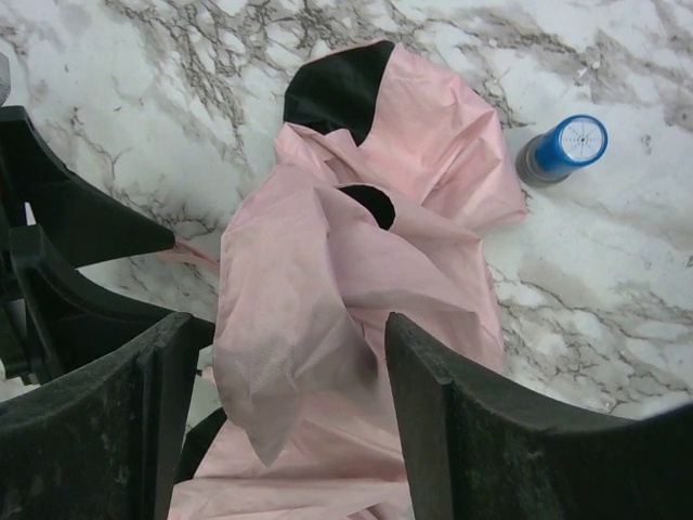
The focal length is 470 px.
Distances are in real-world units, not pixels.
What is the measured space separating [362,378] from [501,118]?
0.247 metres

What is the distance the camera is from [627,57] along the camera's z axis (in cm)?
31.6

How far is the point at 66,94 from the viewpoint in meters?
0.345

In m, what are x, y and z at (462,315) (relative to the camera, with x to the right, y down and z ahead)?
(0.044, 0.021, 0.185)

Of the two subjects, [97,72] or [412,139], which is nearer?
[412,139]

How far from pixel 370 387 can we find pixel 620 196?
25.7cm

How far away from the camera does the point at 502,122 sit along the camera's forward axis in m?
0.322

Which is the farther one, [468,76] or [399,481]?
[468,76]

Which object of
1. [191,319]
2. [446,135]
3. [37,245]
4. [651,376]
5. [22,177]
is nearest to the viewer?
[191,319]

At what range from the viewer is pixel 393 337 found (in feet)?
0.409

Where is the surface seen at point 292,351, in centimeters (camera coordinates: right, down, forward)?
(-1.4, 2.4, 12.1)

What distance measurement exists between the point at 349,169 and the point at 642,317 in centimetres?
21.5

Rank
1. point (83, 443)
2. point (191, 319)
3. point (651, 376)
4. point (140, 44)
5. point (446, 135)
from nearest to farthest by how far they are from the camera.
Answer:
point (83, 443) < point (191, 319) < point (446, 135) < point (651, 376) < point (140, 44)

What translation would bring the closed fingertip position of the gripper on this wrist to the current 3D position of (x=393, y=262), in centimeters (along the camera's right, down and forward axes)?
(3.4, -1.9, 1.1)

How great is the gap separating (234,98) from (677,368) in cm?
34.6

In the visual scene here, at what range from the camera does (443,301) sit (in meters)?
0.168

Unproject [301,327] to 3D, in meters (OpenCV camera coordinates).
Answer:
(-0.012, 0.017, 0.120)

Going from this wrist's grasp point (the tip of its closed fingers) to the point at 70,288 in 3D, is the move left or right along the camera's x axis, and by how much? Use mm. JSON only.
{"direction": "left", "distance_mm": 86}

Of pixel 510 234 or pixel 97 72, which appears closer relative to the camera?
pixel 510 234

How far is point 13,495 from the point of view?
0.053 meters

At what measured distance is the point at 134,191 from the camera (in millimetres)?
341

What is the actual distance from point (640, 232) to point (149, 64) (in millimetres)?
360

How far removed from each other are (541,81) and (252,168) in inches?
7.98

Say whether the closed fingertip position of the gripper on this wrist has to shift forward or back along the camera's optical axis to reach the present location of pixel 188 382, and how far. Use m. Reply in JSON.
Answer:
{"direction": "back", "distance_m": 0.021}

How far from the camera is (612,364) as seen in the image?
317mm

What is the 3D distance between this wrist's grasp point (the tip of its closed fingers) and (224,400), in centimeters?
3.1

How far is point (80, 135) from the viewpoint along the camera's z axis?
345 mm
